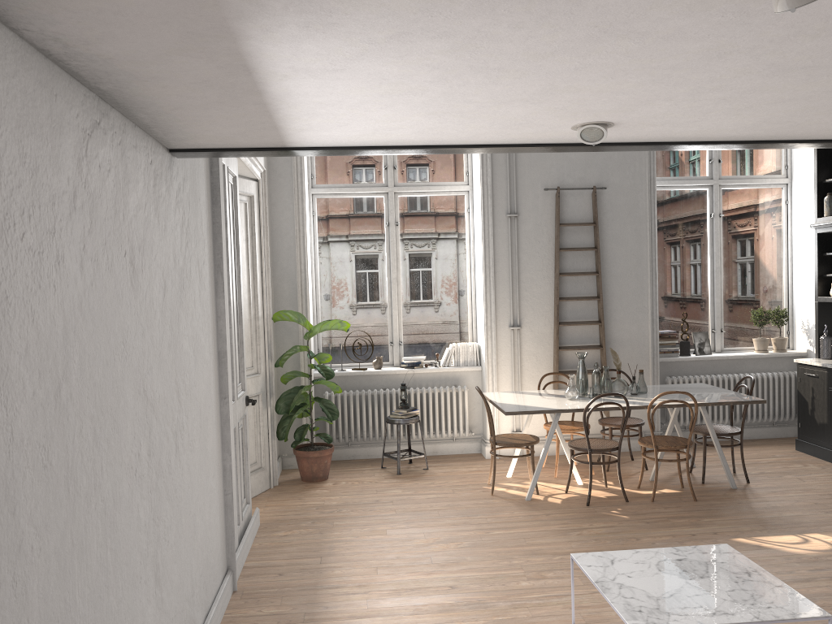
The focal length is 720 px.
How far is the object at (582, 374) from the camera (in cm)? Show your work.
Opposite edges: (582, 352), (581, 397)
Real size ≈ 40.7 cm
Apparent size = √((582 - 581)² + (397 - 352)²) = 45 px
Depth = focal length · real size / apparent size = 720 · 40.7 / 45 = 651.2 cm
